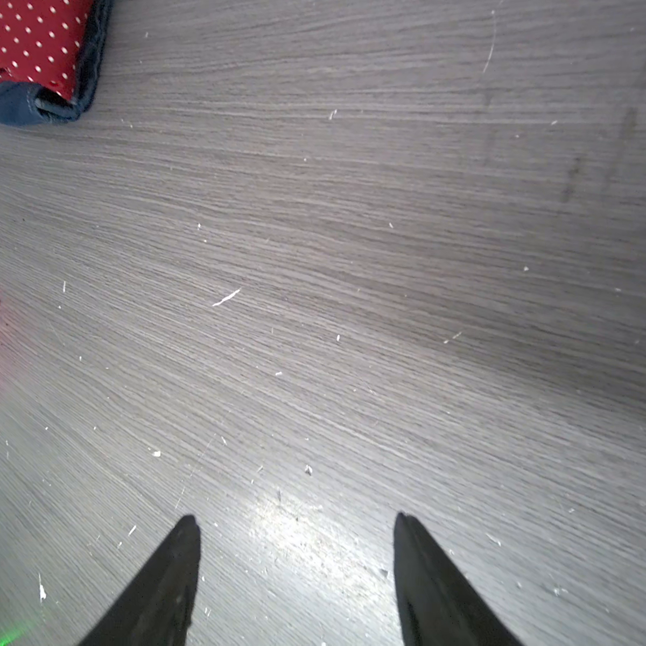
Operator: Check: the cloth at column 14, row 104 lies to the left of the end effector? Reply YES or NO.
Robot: YES.
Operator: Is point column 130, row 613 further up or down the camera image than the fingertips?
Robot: Point column 130, row 613 is further down in the camera image.
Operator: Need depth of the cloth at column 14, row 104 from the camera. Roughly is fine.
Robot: I'd estimate 35 centimeters.
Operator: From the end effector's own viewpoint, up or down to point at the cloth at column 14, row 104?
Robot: Should be up.
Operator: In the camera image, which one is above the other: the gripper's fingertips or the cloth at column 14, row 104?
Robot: In the camera image, the cloth at column 14, row 104 is above the gripper's fingertips.
